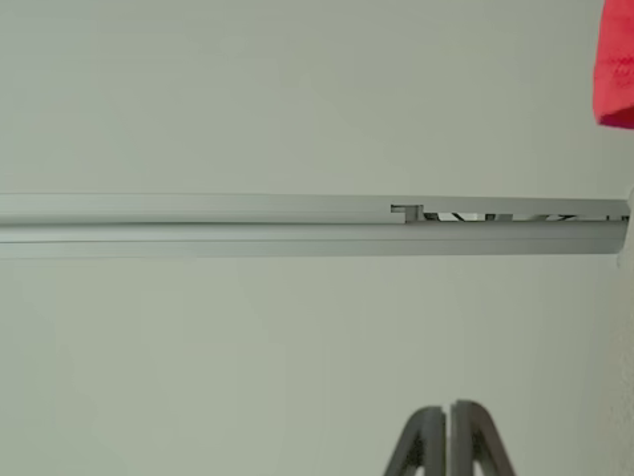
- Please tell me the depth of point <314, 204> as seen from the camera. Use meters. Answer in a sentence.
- Point <314, 204> appears at a camera distance of 0.735 meters.
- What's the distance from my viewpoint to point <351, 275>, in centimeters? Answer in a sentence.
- The camera is separated from point <351, 275> by 75.2 centimeters.
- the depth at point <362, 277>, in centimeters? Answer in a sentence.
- From the viewpoint of this photo, point <362, 277> is 75.2 centimeters away.
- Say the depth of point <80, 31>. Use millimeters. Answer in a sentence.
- Looking through the camera, point <80, 31> is about 721 millimeters away.
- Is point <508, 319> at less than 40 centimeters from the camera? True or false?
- false
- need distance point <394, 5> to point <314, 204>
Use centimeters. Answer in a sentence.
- The direct distance between point <394, 5> and point <314, 204> works out to 20.9 centimeters.
